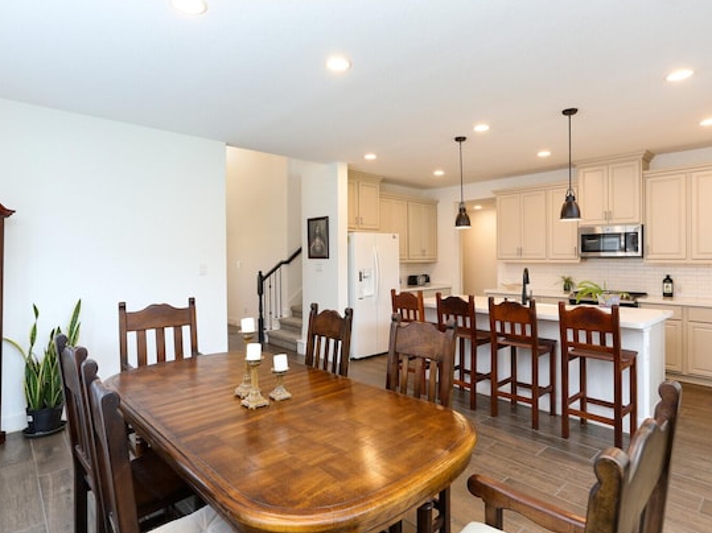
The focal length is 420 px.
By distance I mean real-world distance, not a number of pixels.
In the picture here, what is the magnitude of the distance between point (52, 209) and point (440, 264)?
542cm

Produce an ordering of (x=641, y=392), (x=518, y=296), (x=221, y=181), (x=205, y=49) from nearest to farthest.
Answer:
1. (x=205, y=49)
2. (x=641, y=392)
3. (x=221, y=181)
4. (x=518, y=296)

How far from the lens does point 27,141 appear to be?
131 inches

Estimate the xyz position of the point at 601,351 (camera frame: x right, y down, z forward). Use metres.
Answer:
(1.73, 0.60, 2.88)

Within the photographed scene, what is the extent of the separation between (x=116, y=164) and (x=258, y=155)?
163 inches

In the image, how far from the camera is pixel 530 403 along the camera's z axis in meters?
3.23

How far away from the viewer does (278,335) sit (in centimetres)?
636

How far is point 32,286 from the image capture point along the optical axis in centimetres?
336

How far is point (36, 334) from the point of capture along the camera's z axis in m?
3.35

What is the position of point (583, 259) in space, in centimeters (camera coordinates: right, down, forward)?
(294, -9, 530)

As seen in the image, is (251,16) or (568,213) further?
(568,213)

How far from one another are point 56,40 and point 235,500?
264 cm

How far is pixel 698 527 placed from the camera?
2.02 metres

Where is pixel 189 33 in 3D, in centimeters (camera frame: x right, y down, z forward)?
(-90, -126, 226)

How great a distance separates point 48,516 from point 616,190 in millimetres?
5816

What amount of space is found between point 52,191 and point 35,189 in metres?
0.11

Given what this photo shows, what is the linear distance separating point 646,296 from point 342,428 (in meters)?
4.91

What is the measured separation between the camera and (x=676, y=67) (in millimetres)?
2632

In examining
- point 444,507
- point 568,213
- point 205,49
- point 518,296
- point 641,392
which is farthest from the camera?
point 518,296

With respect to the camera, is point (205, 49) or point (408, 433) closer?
point (408, 433)

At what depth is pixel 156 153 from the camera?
3.99m

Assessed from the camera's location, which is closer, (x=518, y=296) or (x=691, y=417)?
(x=691, y=417)

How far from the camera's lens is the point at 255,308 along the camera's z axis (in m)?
7.43
